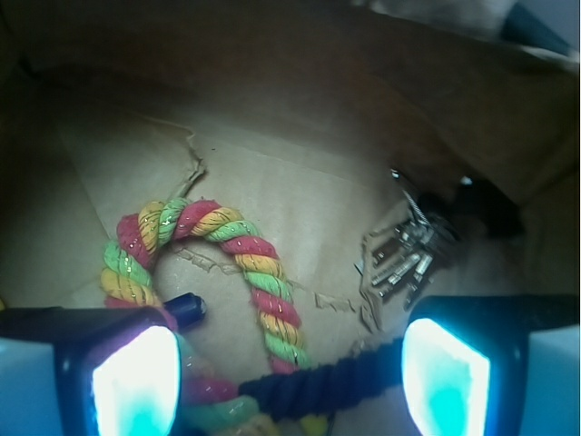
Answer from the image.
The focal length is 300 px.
Distance from the point at (50, 205) to the point at (402, 129)?
1: 26.8 cm
2: 17.1 cm
2

is the point at (50, 205) closer than 6 cm to the camera
1: Yes
2: No
2

distance from camera to the point at (560, 79)?
1: 6.7 cm
2: 10.0 cm
1

Quick check: how far is the point at (149, 174) from the point at (560, 79)?
1: 15.3 cm
2: 8.7 cm
1

